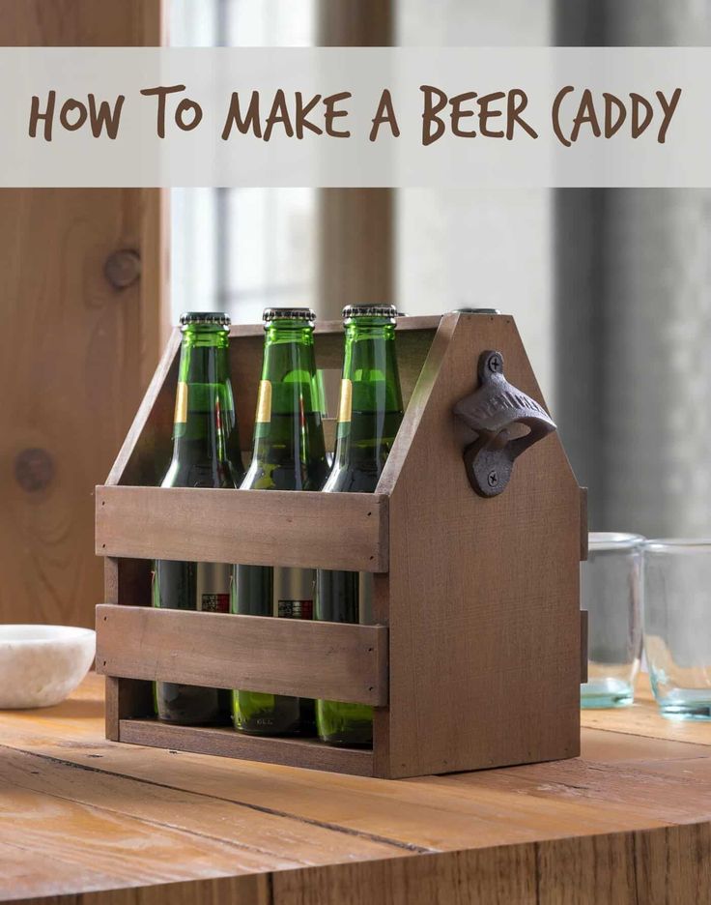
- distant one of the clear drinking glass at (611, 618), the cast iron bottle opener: clear drinking glass
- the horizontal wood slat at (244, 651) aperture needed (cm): 3.7
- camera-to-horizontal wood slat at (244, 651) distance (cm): 111.7
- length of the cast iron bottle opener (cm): 7.3
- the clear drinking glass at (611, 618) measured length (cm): 10.7
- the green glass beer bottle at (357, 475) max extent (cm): 22.7
